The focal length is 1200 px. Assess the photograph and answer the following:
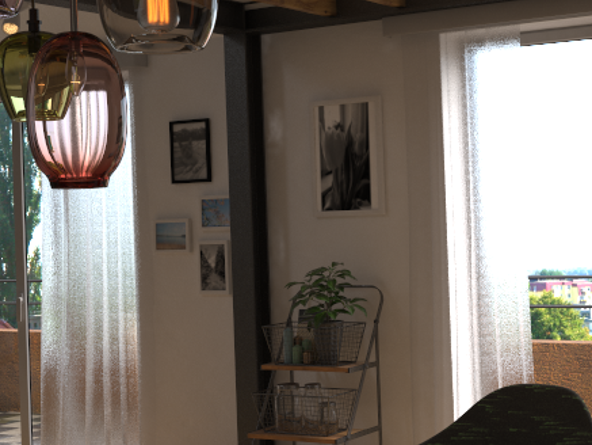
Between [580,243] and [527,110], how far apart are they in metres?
0.68

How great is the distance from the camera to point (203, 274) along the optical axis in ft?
21.1

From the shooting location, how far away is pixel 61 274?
6902mm

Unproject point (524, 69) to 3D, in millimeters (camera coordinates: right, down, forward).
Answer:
(1080, -722, 5585)

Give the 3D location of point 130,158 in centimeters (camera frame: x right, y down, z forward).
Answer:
(-89, -35, 670)

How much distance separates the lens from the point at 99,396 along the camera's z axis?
6.83m

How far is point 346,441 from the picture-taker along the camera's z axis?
5.45m

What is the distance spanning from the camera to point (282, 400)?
564cm

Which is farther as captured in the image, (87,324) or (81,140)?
(87,324)

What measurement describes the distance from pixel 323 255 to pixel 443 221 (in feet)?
2.37

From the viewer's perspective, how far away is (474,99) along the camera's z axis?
5.42 meters

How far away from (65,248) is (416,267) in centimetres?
220

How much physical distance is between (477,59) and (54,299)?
9.39 ft

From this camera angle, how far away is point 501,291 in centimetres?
535

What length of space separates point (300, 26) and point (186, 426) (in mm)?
2228

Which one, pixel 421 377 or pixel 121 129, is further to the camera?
pixel 421 377

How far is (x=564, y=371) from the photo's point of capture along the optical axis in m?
5.51

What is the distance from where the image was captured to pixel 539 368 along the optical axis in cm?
559

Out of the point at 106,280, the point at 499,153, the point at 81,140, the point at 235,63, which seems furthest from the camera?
the point at 106,280

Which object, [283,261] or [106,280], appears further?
[106,280]

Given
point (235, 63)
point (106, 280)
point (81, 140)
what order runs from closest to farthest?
point (81, 140) < point (235, 63) < point (106, 280)

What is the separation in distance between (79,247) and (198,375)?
1.03m

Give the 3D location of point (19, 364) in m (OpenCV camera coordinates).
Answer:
(-1.52, 0.78, 6.95)
